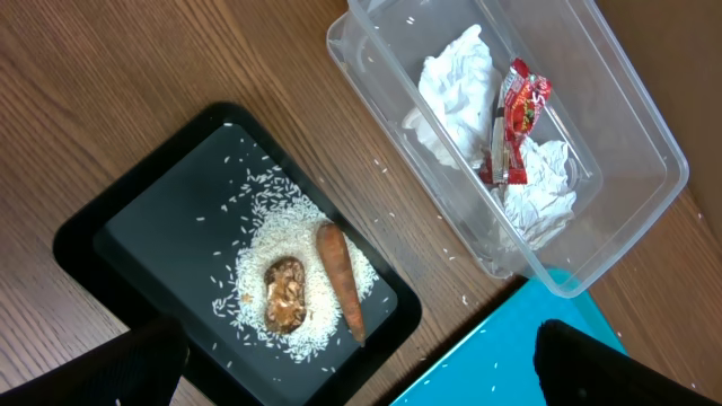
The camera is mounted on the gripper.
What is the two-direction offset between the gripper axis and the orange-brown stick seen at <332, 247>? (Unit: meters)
0.027 m to the left / 0.108 m down
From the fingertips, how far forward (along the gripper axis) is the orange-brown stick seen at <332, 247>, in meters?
0.209 m
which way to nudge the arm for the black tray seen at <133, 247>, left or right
Left
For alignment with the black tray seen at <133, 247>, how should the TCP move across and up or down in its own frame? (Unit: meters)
0.199 m to the left / 0.101 m down
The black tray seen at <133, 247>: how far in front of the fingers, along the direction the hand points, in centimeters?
19.6 cm
